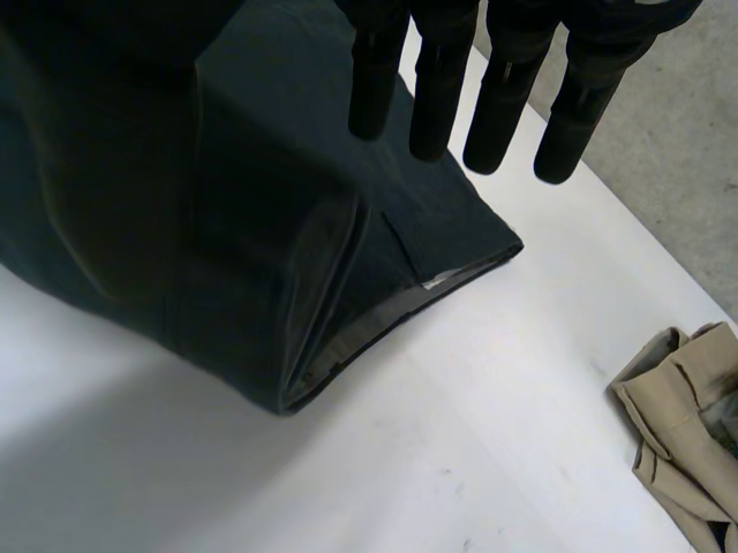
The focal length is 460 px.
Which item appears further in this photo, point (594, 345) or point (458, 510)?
point (594, 345)

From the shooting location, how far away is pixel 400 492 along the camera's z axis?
0.703ft

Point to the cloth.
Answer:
[232, 255]

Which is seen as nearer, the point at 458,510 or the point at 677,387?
the point at 458,510

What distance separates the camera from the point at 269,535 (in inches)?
6.89

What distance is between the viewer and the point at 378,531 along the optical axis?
0.198 meters

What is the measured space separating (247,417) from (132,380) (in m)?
0.049

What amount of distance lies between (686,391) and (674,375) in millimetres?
13

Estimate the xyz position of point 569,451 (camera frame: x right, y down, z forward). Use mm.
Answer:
(132, 116, 292)

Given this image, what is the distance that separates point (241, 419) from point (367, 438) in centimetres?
6.3

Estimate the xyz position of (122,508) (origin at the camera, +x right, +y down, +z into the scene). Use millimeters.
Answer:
(-84, 82, 156)

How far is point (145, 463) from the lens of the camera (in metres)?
0.167

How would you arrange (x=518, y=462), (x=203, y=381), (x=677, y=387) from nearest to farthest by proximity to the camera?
(x=203, y=381) < (x=518, y=462) < (x=677, y=387)

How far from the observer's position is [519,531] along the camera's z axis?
0.237 metres

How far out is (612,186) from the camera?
66.2cm

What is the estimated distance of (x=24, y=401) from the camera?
15.8 cm

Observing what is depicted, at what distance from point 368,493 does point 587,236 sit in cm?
41.5

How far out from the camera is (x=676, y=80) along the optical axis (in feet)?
1.887
